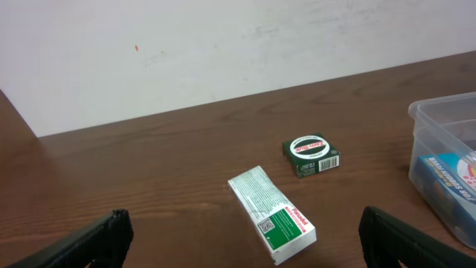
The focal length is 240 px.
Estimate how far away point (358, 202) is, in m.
0.286
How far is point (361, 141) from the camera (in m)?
0.379
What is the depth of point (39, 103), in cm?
60.2
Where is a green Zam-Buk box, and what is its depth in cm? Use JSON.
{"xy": [313, 155], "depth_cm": 33.5}
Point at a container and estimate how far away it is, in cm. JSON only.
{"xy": [442, 175], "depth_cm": 24.1}
